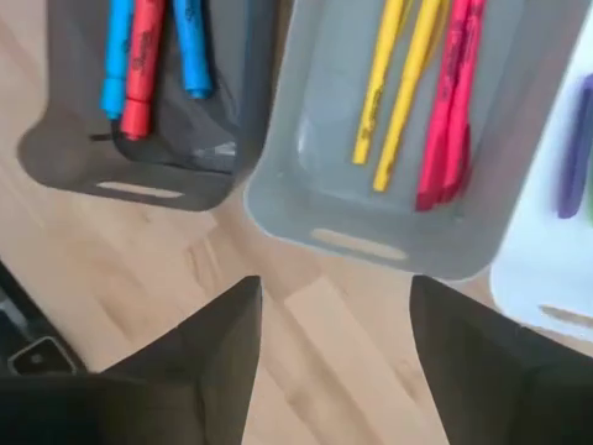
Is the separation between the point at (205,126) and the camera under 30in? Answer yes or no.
Yes
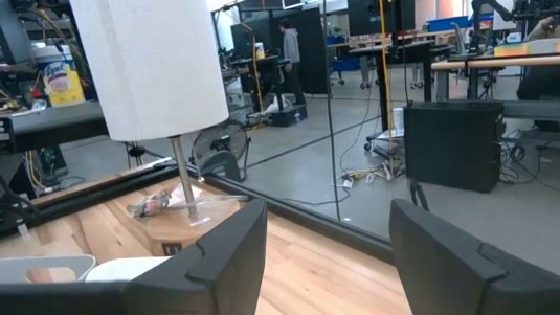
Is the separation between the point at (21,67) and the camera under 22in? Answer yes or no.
No
